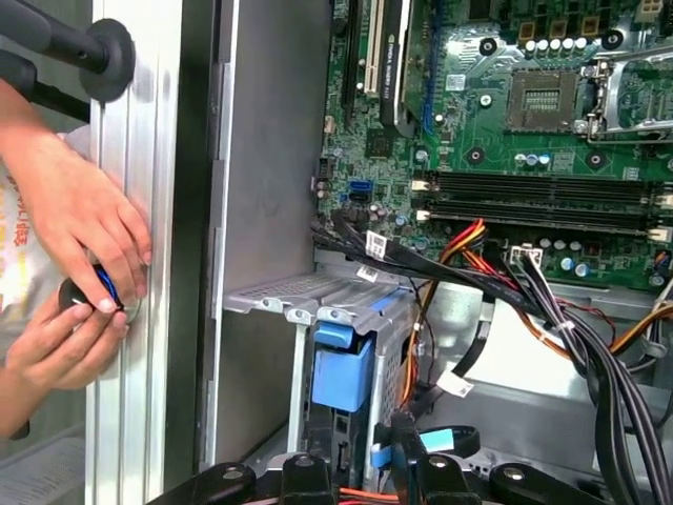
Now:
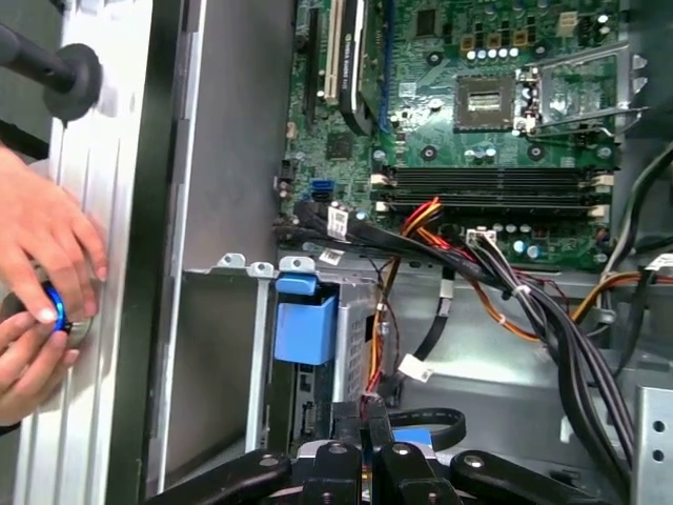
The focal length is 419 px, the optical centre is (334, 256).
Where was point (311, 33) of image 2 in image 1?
[351, 13]
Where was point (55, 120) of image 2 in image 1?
[92, 100]
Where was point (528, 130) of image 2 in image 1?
[589, 136]
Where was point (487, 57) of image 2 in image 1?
[549, 48]
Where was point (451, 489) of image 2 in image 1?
on the gripper
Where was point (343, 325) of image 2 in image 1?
[379, 371]
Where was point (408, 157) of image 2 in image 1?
[453, 159]
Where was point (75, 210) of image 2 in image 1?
[119, 197]
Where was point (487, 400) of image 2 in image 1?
[520, 407]
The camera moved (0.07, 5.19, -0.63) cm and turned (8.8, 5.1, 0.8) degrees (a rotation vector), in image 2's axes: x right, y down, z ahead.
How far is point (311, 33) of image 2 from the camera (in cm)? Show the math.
Match in image 1: (351, 13)
Lens distortion: small
With the camera's turn undone = (351, 13) rotated by (-8.8, -5.1, -0.8) degrees = (311, 92)
Shift in y = 92 - 33 = 59 px
Pixels from centre = 92 - 256 = -164 px
Depth = (focal length * move down - pixels from centre * move ahead) / shift = (419 * 5.19 - (-164) * (-0.63)) / 59 = (2174.61 - 103.32) / 59 = 2071.29 / 59 = 35.1 cm
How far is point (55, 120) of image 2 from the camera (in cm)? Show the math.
Match in image 1: (92, 100)
Lens distortion: small
With the camera's turn undone = (92, 100) rotated by (-8.8, -5.1, -0.8) degrees = (50, 167)
Shift in y = 167 - 120 = 47 px
Pixels from centre = 167 - 256 = -89 px
Depth = (focal length * move down - pixels from centre * move ahead) / shift = (419 * 5.19 - (-89) * (-0.63)) / 47 = (2174.61 - 56.07) / 47 = 2118.54 / 47 = 45.1 cm
